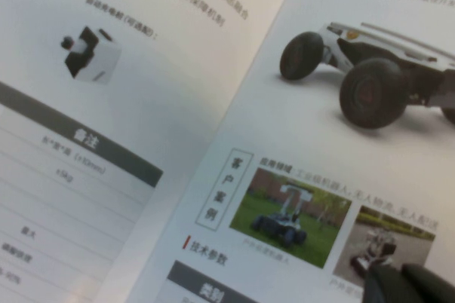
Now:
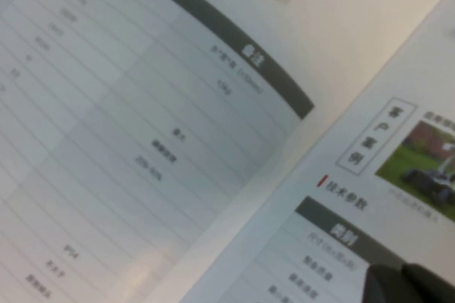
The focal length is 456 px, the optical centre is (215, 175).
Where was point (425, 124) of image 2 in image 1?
[263, 170]
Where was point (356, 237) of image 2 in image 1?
[223, 293]
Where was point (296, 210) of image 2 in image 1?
[168, 277]
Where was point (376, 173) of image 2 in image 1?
[230, 226]
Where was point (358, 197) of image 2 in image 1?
[218, 252]
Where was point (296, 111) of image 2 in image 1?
[146, 181]
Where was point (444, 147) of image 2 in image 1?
[282, 189]
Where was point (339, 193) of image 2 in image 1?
[202, 252]
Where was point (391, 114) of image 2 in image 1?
[233, 165]
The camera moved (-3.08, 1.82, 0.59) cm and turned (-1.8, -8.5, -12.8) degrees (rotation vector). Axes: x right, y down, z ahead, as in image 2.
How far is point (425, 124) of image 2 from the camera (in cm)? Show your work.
Same point in image 1: (263, 170)
Lens distortion: small
Without the rotation = (263, 170) rotated by (1.8, 8.5, 12.8) degrees = (334, 174)
Shift in x = 334 - 425 = -91 px
Pixels from centre = 334 - 215 = 119 px
Depth = (focal length × move right - pixels from centre × move ahead) / shift = (456 × (-3.08) - 119 × 0.59) / (-91) = (-1404.48 - 70.21) / (-91) = -1474.69 / (-91) = 16.2 cm
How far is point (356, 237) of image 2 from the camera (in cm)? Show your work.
Same point in image 1: (223, 293)
Lens distortion: small
Without the rotation = (223, 293) rotated by (1.8, 8.5, 12.8) degrees = (265, 285)
Shift in x = 265 - 356 = -91 px
Pixels from centre = 265 - 215 = 50 px
Depth = (focal length × move right - pixels from centre × move ahead) / shift = (456 × (-3.08) - 50 × 0.59) / (-91) = (-1404.48 - 29.5) / (-91) = -1433.98 / (-91) = 15.8 cm
